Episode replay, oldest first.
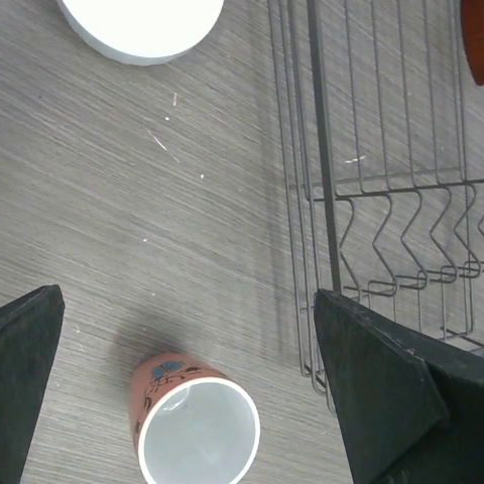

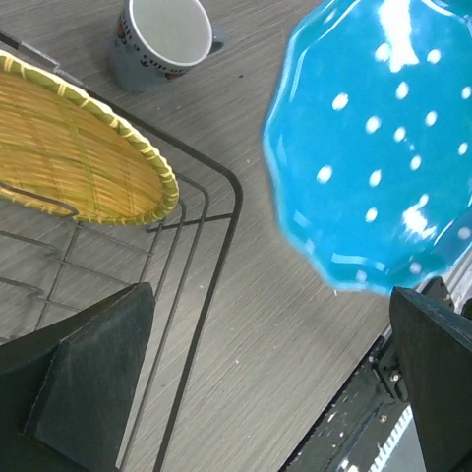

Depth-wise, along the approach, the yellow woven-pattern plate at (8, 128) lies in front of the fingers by 12.4 centimetres.
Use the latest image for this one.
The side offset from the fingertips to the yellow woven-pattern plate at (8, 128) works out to 15.3 centimetres left.
